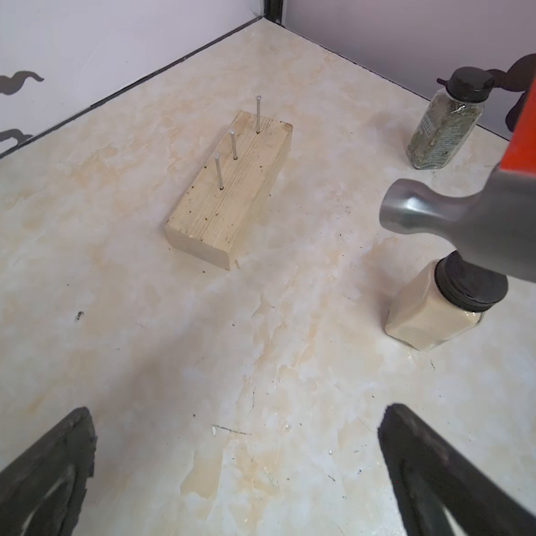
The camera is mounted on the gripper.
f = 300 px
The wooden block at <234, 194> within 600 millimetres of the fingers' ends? yes
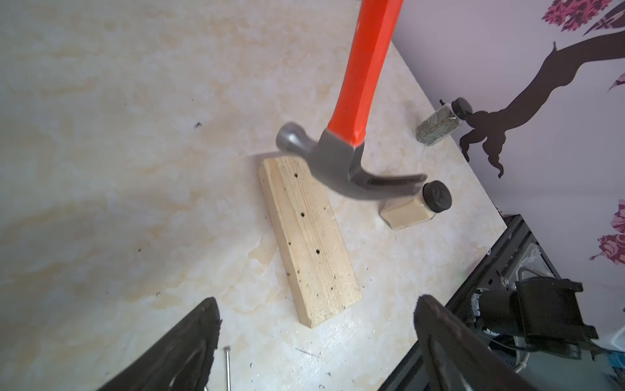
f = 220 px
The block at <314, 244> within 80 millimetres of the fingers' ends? no
